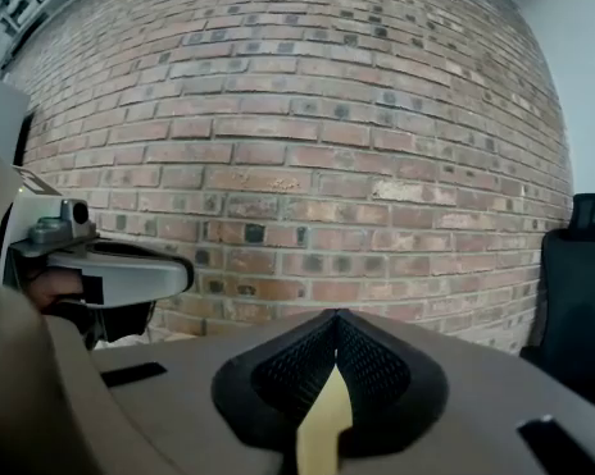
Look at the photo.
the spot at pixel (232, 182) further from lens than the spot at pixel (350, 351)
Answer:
yes
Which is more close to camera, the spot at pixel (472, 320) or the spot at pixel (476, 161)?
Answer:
That's the spot at pixel (476, 161).
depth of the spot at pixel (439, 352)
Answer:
Estimated at 53 mm.
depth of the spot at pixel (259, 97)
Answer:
Maybe 382 mm.
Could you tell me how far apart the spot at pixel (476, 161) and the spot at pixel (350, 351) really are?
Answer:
About 586 mm.
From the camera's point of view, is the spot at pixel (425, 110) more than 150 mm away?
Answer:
yes
